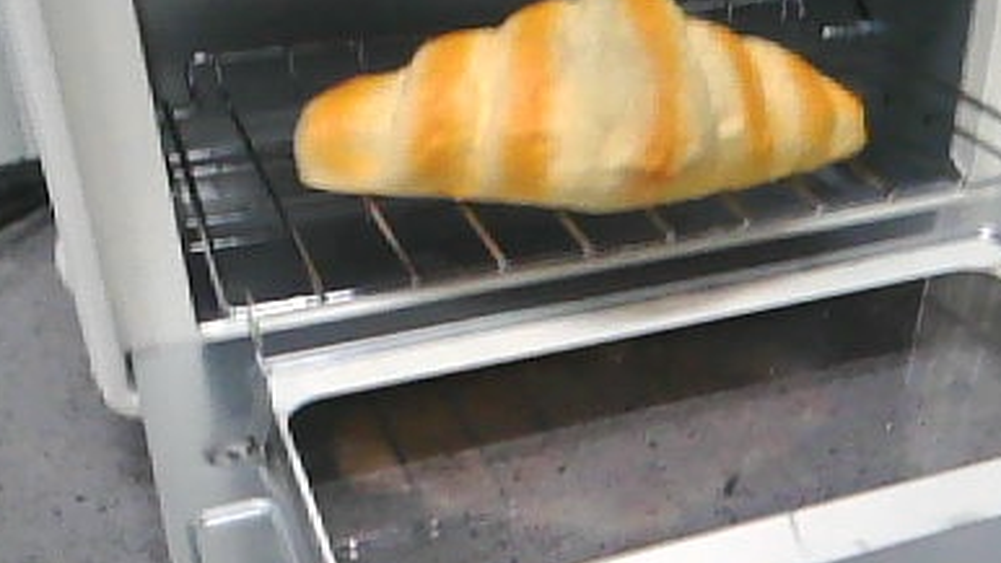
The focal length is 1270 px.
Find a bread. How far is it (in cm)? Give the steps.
Pixel: (600, 102)
Edges: (297, 148), (806, 63)
Apparent size = √((806 − 297)² + (148 − 63)²) = 516 px
True size ≈ 13.8 cm
Depth = focal length × true size ÷ apparent size = 1270 × 13.8 ÷ 516 = 34.0 cm
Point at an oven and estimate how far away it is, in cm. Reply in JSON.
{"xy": [844, 431], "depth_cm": 38.1}
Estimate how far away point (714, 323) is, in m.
0.38
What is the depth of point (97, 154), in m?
0.31
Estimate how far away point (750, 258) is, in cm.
39.9
